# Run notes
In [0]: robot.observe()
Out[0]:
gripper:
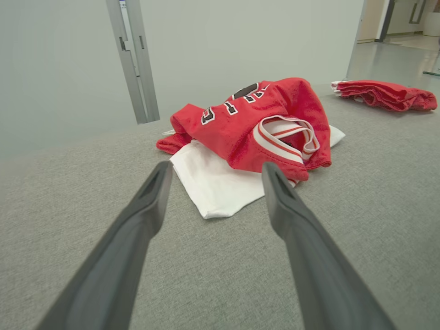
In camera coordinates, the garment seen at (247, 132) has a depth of 26.1 cm.
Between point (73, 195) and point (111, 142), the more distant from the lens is point (111, 142).
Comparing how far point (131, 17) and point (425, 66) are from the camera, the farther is point (425, 66).
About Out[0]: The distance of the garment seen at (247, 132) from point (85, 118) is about 60.8 cm.
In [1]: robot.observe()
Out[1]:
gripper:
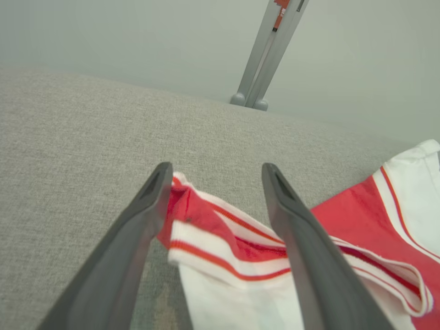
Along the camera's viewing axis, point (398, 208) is 22.4 cm out.
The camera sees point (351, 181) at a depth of 26.1 cm.
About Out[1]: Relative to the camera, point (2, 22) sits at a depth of 45.9 cm.
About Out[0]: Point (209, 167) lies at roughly 29.7 cm from the camera.
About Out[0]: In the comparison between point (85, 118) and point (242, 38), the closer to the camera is point (85, 118).
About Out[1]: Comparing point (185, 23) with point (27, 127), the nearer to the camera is point (27, 127).
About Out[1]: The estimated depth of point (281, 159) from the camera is 25.5 cm.
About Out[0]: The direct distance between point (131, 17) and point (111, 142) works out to 42.5 cm.
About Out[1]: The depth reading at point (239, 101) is 65.1 cm.
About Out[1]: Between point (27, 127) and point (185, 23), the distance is 43.2 cm.
